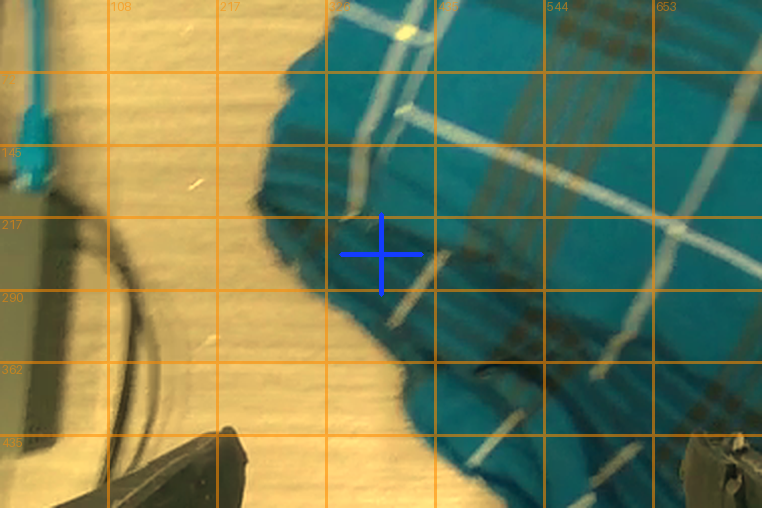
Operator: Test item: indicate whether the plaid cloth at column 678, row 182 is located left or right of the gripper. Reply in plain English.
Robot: It's right for the plaid cloth at column 678, row 182.
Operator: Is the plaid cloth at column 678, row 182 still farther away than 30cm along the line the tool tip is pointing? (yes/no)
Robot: No
